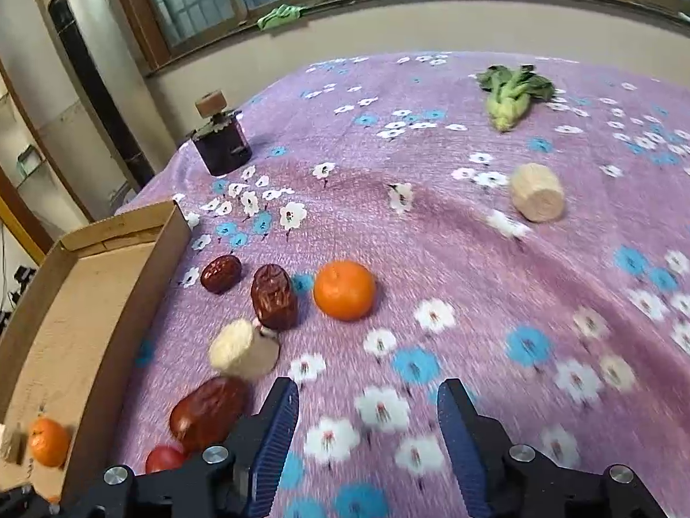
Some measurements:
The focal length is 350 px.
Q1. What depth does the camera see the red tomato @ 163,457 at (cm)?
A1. 13.5 centimeters

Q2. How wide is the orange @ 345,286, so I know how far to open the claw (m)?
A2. 0.034 meters

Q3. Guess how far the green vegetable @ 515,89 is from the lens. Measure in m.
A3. 0.302 meters

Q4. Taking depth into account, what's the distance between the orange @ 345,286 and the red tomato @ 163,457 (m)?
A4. 0.128 meters

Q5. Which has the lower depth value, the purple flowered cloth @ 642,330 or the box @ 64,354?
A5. The purple flowered cloth

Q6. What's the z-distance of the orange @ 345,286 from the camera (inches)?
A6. 7.3 inches

